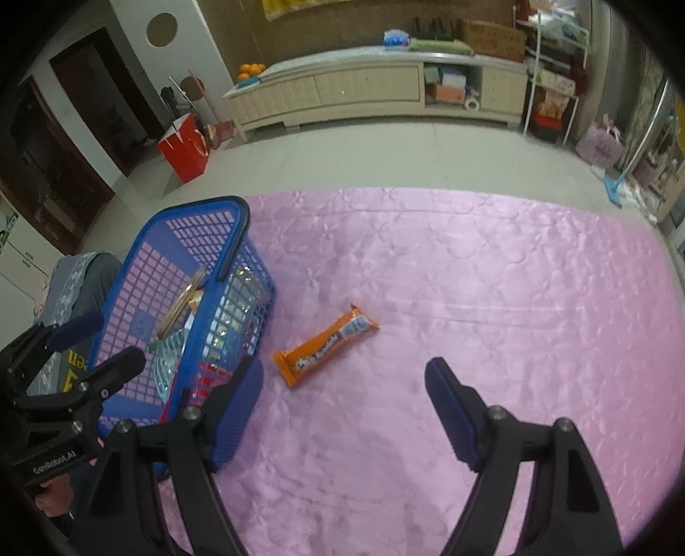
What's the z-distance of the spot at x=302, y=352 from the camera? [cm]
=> The spot at x=302, y=352 sits about 25.2 cm away.
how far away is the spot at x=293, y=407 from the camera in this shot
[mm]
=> That's 246 mm.
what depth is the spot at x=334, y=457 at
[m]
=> Close to 0.216 m.
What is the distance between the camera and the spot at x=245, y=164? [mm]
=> That's 1277 mm.
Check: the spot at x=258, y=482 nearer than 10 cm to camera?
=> No
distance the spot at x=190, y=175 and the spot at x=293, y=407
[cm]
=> Just about 165.6 cm.
